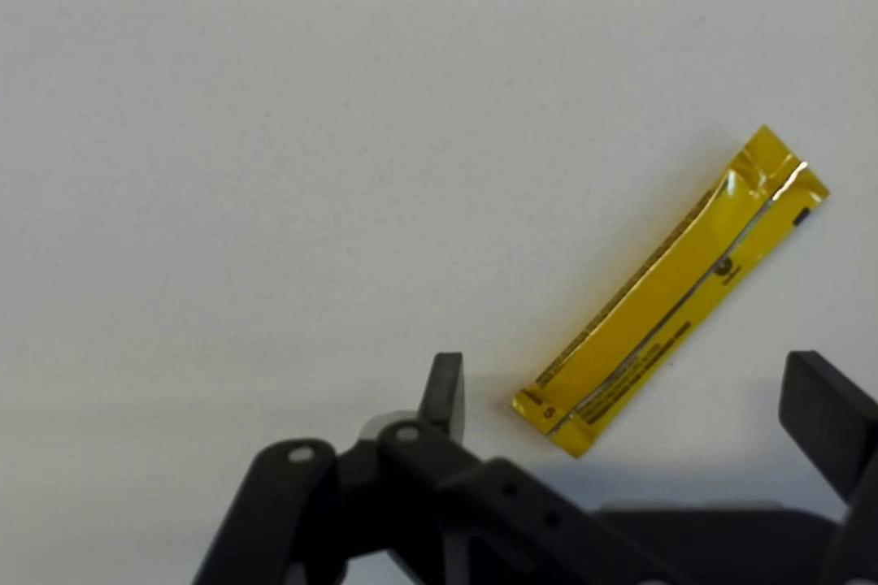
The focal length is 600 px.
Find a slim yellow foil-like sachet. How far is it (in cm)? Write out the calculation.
Pixel: (671, 293)
Endpoints: (541, 432), (798, 158)
Apparent size = √((798 − 541)² + (432 − 158)²) = 376 px
Physical size ≈ 10.8 cm
Depth = focal length × physical size ÷ apparent size = 600 × 10.8 ÷ 376 = 17.2 cm
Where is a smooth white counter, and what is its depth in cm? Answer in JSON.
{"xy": [234, 204], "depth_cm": 16.2}
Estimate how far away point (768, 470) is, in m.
0.19
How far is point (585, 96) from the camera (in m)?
0.16
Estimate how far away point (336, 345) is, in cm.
17.3
